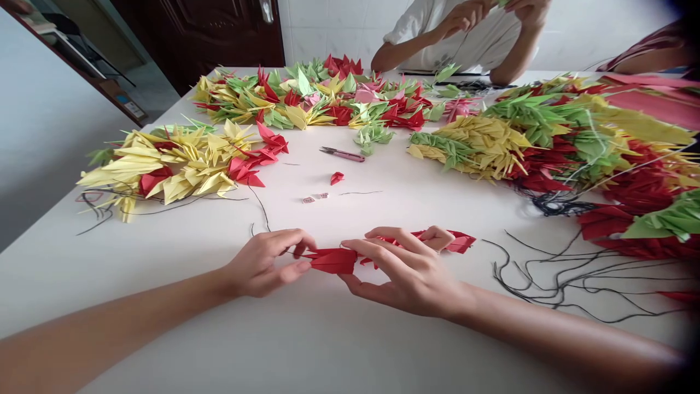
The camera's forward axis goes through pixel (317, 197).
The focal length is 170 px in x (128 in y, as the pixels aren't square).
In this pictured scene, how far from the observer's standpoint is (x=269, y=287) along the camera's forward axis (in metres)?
0.153

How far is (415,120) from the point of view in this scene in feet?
1.384

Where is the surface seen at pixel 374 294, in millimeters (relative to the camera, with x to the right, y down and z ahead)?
(55, 125, 168)

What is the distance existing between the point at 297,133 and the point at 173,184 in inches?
11.62

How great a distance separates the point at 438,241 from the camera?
0.178m

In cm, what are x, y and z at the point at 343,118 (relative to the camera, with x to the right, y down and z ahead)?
(7.0, -27.6, 45.2)

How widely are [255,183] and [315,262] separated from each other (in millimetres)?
230

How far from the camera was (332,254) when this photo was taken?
0.183 m

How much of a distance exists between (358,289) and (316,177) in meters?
0.244

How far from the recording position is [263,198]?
0.310 meters

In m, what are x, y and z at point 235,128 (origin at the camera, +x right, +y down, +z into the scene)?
(-0.190, -0.214, 0.401)

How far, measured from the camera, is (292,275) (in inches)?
5.99

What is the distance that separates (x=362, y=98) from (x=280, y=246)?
0.534 m

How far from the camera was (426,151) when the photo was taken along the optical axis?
0.364 m

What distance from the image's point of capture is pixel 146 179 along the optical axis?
30.9 centimetres

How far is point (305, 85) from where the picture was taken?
0.426 m

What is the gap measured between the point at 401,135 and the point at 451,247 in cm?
35.6
